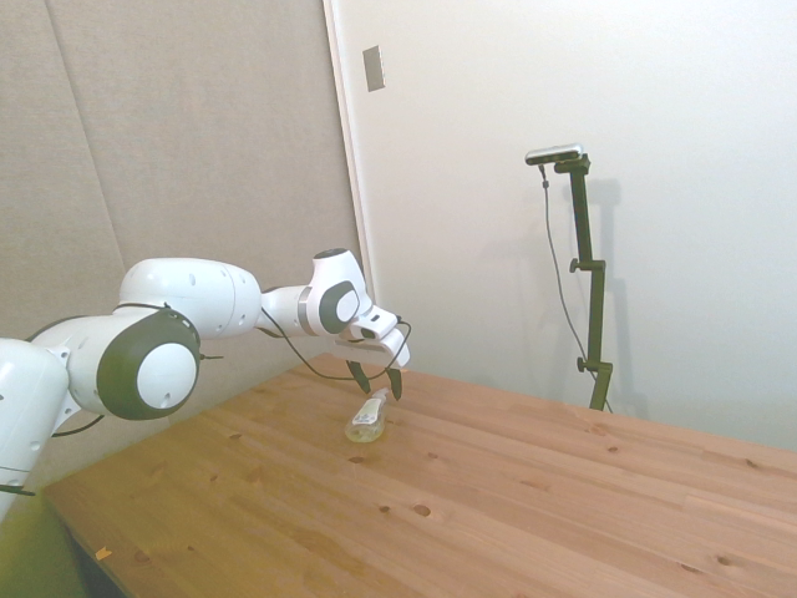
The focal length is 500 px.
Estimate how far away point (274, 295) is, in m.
0.906
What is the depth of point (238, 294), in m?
0.660
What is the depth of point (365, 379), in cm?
109.6
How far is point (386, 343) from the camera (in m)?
0.948
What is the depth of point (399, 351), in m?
0.961
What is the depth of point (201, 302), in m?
0.614
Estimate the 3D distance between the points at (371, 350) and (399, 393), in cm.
11.9
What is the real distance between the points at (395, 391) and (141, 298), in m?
0.580
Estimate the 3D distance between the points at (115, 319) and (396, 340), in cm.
51.9
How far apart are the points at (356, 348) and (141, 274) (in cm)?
50.8
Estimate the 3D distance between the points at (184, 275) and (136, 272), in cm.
5.3
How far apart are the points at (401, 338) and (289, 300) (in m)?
0.230
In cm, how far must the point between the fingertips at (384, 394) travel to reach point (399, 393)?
5.2
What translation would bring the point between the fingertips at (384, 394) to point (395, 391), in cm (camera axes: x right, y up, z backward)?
2.5, 1.4, 4.8
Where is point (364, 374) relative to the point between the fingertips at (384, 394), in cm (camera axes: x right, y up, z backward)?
-4.4, 4.3, -0.7
